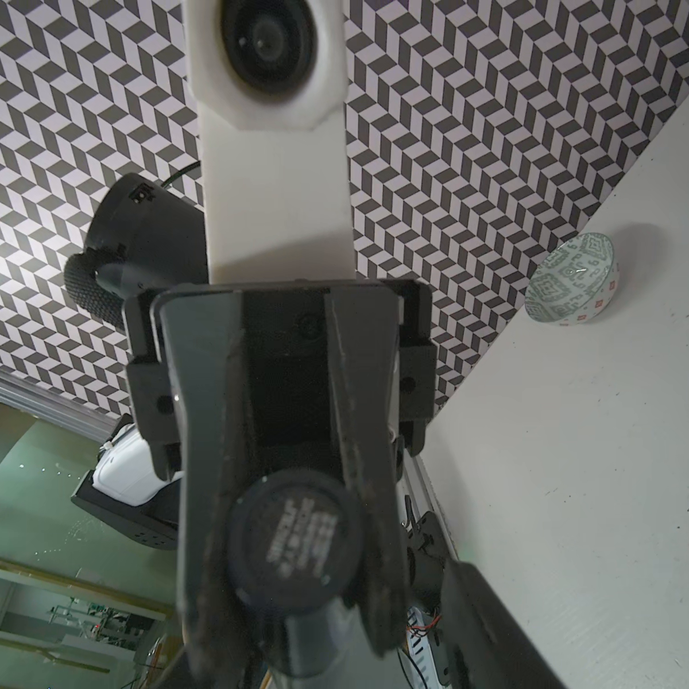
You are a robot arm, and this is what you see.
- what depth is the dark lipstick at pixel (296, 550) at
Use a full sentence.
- Seen from the camera, the dark lipstick at pixel (296, 550) lies at a depth of 0.056 m.
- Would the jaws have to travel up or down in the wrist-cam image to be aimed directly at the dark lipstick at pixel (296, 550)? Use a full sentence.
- In the wrist camera frame, the gripper points at the dark lipstick at pixel (296, 550) by going up.
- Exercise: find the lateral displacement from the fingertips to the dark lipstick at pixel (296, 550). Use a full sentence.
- In the left-right direction, the dark lipstick at pixel (296, 550) is displaced from the claw by 0.006 m to the left.
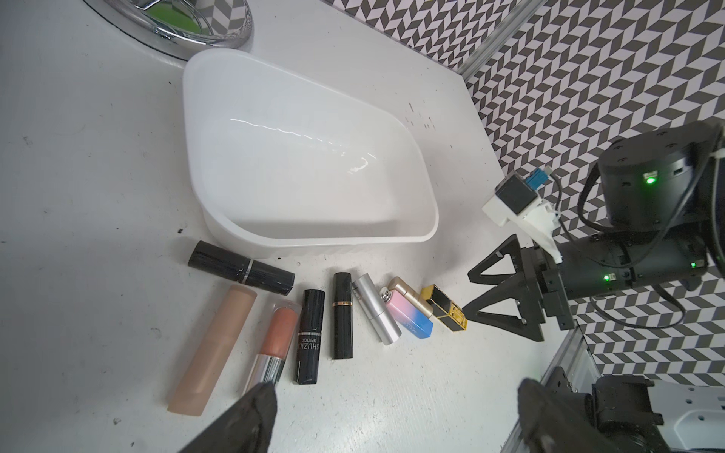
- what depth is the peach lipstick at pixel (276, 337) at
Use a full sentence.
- Seen from the camera, the peach lipstick at pixel (276, 337) lies at a depth of 0.213 m.
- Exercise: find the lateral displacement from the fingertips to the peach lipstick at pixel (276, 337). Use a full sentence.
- In the left-right direction, the peach lipstick at pixel (276, 337) is displaced from the claw by 0.090 m to the left.
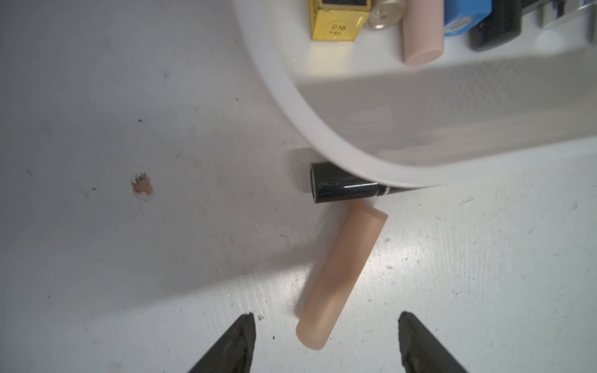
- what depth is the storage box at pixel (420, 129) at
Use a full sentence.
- Seen from the camera, the storage box at pixel (420, 129) lies at a depth of 0.130 m.
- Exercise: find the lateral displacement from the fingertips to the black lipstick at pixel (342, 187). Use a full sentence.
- In the left-right direction, the black lipstick at pixel (342, 187) is displaced from the claw by 0.013 m to the right.
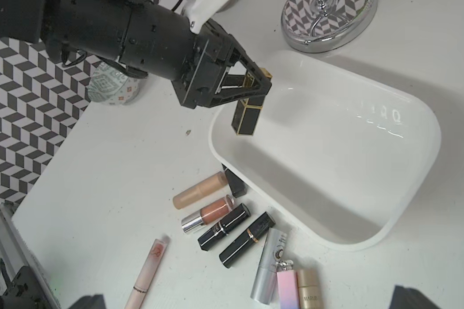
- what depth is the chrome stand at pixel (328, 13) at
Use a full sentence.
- Seen from the camera, the chrome stand at pixel (328, 13) lies at a depth of 0.453 m.
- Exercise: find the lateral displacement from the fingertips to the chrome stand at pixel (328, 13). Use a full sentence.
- In the left-right direction, the chrome stand at pixel (328, 13) is displaced from the claw by 0.150 m to the right.
